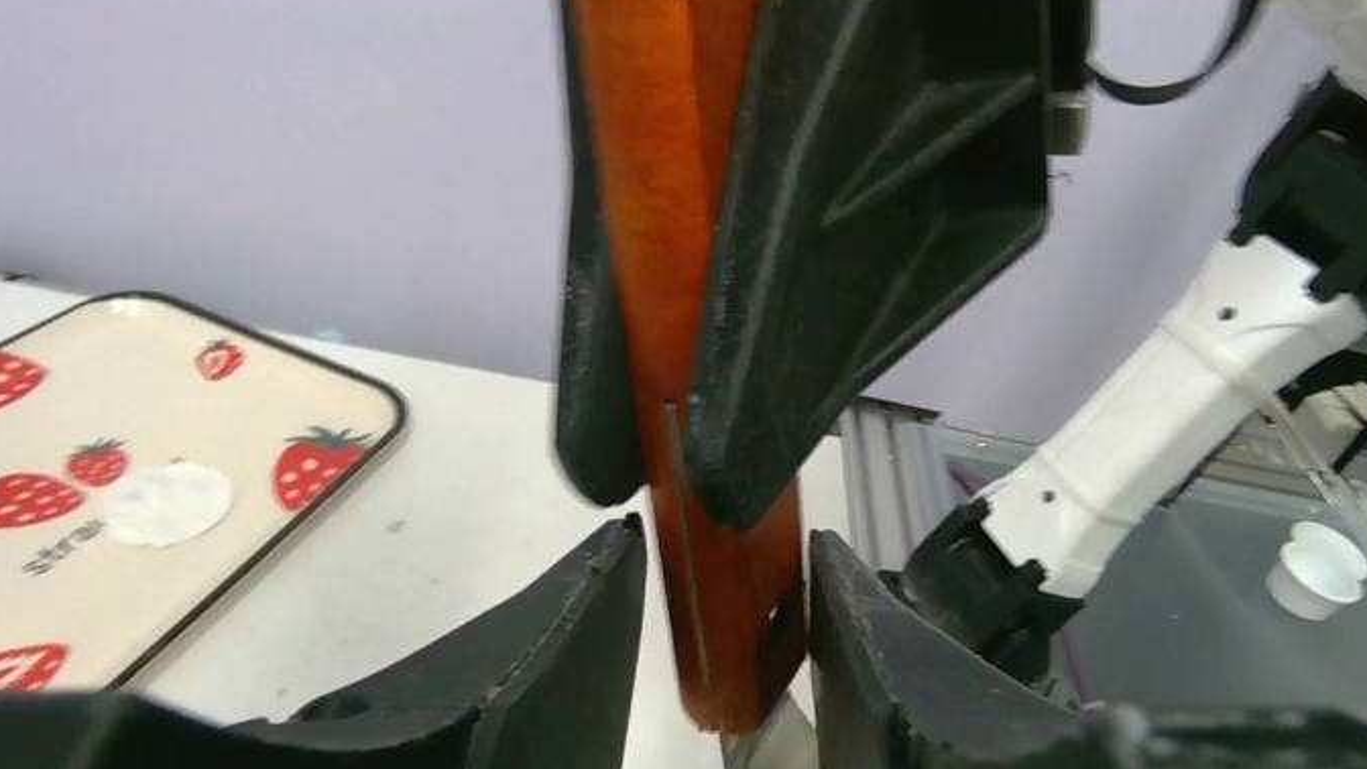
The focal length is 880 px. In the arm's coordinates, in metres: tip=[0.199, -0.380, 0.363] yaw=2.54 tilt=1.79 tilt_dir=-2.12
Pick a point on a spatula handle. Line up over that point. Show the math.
Spatula handle: at (666, 249)
Spot straight below the gripper: (719, 542)
Error right in the picture ≈ -0.018 m
Error up in the picture ≈ -0.012 m, ignoring height (the point only appears above the landing spot because of the viewpoint)
Picture right, in the arm's axes = (cos(yaw), sin(yaw)) = (cos(2.54), sin(2.54)) = (-0.824, 0.566)
Picture up, in the arm's axes = (-sin(yaw), cos(yaw)) = (-0.566, -0.824)
Move = error right × picture right + error up × picture up = -0.018 × (-0.824, 0.566) + (-0.012) × (-0.566, -0.824) = (0.022, 0.000) m
Target = tip + move = (0.199, -0.380) + (0.022, 0.000) = (0.221, -0.380) m
Distance to move = √(0.022² + 0.000²) = 0.022 m
Lined up before moving (within 0.02 m)? 0.022 ≥ 0.02, so no
